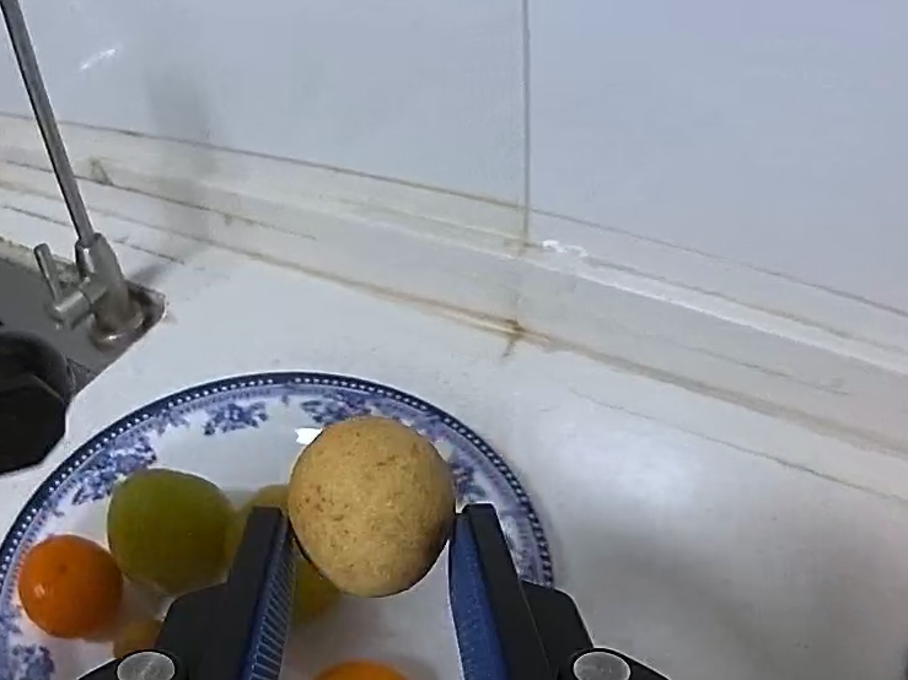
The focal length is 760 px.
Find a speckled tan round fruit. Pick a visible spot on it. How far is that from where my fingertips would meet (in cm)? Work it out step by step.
Where the fingertips would meet: pixel (374, 531), depth ≈ 12.9 cm
Speckled tan round fruit: pixel (372, 506), depth ≈ 11.3 cm
Forward = object depth - fingertip depth = 11.3 - 12.9 = -1.6 cm
Right of the fingertips ≈ 0.0 cm
Down from the fingertips ≈ -0.9 cm
Distance = sqrt(forward^2 + right^2 + down^2) = sqrt((-1.6)^2 + 0.0^2 + (-0.9)^2) = 1.8 cm
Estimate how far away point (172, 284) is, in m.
0.443
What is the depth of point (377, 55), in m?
0.341
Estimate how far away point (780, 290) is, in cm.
29.5
